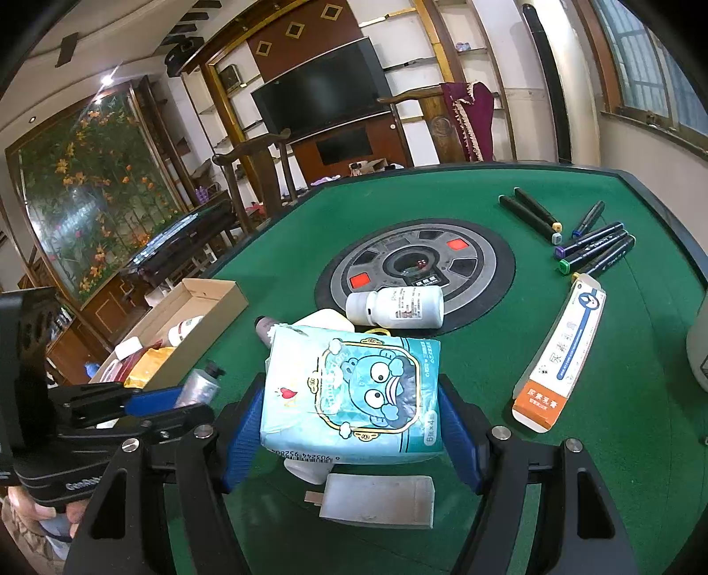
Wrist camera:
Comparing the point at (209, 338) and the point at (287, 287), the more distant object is the point at (287, 287).
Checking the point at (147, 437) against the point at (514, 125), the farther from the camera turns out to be the point at (514, 125).
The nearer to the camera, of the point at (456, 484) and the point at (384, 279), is the point at (456, 484).
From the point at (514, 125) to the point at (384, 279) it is 217 centimeters.
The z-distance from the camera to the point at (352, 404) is 10 centimeters.
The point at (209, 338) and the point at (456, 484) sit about 31 centimeters from each other.
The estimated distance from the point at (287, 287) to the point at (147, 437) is 27 centimeters.
